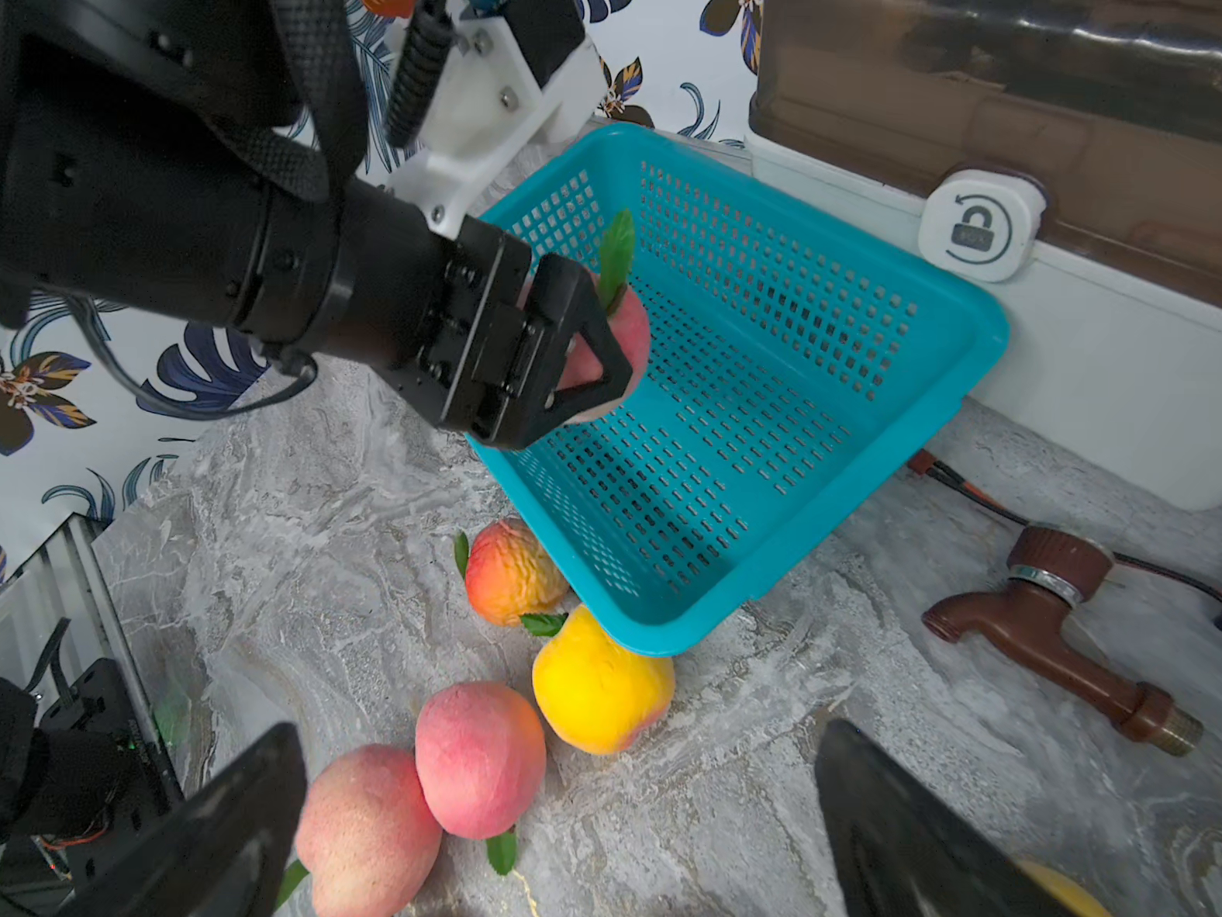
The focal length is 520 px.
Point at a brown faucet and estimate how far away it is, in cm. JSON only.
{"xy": [1056, 564], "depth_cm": 27.2}
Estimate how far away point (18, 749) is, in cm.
34.3
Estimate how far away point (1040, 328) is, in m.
0.278
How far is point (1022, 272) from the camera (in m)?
0.265
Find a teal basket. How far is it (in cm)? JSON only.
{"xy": [823, 347], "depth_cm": 37.6}
